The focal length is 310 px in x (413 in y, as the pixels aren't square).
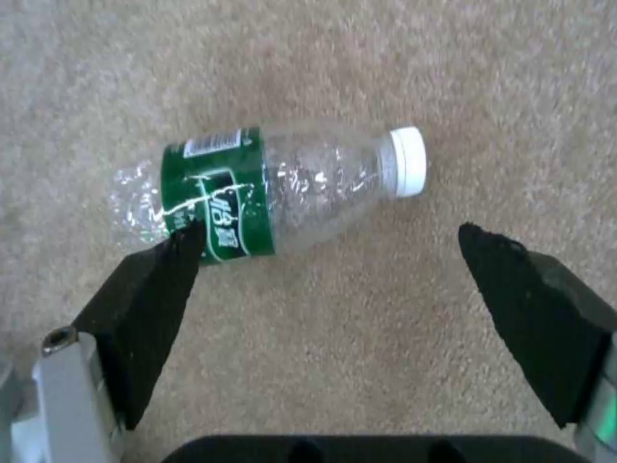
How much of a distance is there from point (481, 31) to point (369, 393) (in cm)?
19.9

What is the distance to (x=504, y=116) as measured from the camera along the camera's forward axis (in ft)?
0.679

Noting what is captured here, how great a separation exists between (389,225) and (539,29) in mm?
135

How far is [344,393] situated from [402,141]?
0.443 ft

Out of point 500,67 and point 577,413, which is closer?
point 577,413

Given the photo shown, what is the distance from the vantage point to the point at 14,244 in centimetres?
23.5

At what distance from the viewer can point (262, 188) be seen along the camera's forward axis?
6.46 inches

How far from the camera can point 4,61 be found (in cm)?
22.8

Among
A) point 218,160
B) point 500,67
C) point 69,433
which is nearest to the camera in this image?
point 69,433

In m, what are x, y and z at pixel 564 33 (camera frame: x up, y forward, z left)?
(0.097, 0.201, -0.165)

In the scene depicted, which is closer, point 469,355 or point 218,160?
point 218,160

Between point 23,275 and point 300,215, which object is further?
point 23,275

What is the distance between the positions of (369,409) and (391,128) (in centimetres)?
14.8

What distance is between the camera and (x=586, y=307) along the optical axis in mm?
75

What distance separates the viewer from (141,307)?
0.269 ft

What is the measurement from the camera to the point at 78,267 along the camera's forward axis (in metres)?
0.231

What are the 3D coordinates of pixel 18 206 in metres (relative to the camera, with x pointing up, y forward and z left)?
(0.015, 0.233, 0.219)

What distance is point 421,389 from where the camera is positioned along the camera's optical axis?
21.7cm

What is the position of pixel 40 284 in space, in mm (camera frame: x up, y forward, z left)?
(-30, 234, 204)

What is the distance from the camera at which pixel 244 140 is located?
0.552ft

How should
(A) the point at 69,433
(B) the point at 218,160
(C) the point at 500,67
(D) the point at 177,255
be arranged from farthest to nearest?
(C) the point at 500,67
(B) the point at 218,160
(D) the point at 177,255
(A) the point at 69,433

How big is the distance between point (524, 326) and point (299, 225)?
0.378 ft

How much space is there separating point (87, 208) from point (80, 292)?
0.048 meters
